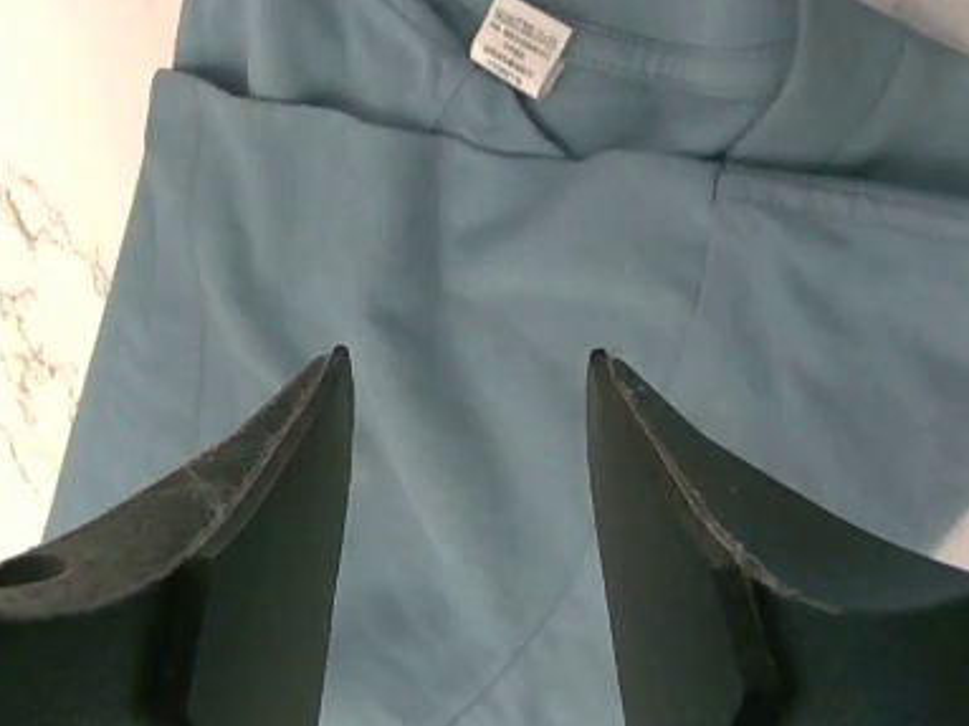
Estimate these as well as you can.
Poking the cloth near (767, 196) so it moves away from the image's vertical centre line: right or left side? left
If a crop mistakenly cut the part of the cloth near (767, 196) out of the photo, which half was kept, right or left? left
